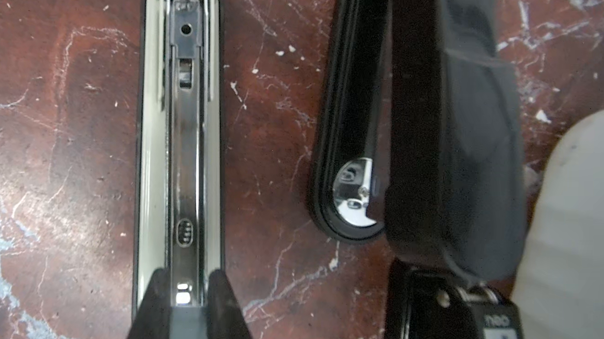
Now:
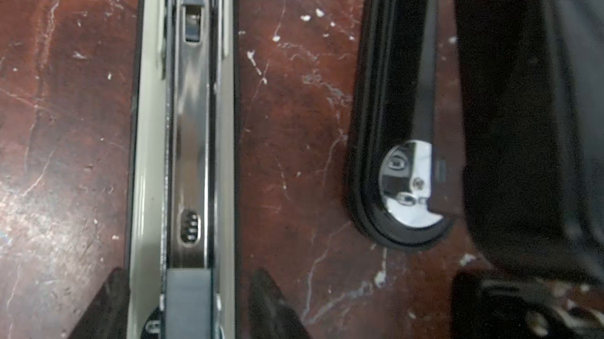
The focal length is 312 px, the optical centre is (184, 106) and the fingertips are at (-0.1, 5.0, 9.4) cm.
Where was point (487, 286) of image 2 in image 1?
[414, 269]
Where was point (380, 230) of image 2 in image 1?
[333, 228]
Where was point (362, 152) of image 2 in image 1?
[321, 167]
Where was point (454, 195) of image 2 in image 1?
[381, 208]
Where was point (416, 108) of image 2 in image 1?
[365, 133]
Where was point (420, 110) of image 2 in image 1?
[368, 133]
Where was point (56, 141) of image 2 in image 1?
[73, 159]
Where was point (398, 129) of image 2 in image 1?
[350, 149]
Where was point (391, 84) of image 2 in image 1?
[346, 112]
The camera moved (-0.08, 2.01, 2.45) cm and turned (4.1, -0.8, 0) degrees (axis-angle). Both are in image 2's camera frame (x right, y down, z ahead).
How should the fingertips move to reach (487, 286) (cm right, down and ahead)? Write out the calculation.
In image 1: (414, 269)
Lens distortion: small
Without the rotation = (414, 269) rotated by (-4.1, 0.8, 0) degrees = (431, 301)
Disparity in x = 431 - 487 = -56 px
Pixels from centre = 431 - 184 = 247 px
Depth = (focal length * move right - pixels from centre * move ahead) / disparity = (312 * (-0.08) - 247 * 2.45) / (-56) = (-24.96 - 605.15) / (-56) = -630.11 / (-56) = 11.3 cm
Right of the camera ≈ 11.0 cm
Down from the camera ≈ 6.2 cm
Offset = (right, down, depth) - fingertips = (11.0, 6.2, 11.3) - (-0.1, 5.0, 9.4) = (11.1, 1.2, 1.9) cm
Between the fingers? no
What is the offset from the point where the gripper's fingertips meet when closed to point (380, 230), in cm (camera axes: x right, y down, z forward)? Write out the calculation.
In image 1: (333, 228)
Lens distortion: small
Without the rotation = (333, 228) rotated by (-4.1, 0.8, 0) degrees = (343, 255)
Disparity in x = 343 - 380 = -37 px
Pixels from centre = 343 - 184 = 159 px
Depth = (focal length * move right - pixels from centre * move ahead) / disparity = (312 * (-0.08) - 159 * 2.45) / (-37) = (-24.96 - 389.55) / (-37) = -414.51 / (-37) = 11.2 cm
Right of the camera ≈ 7.1 cm
Down from the camera ≈ 4.2 cm
Offset = (right, down, depth) - fingertips = (7.1, 4.2, 11.2) - (-0.1, 5.0, 9.4) = (7.2, -0.8, 1.8) cm
Between the fingers? no
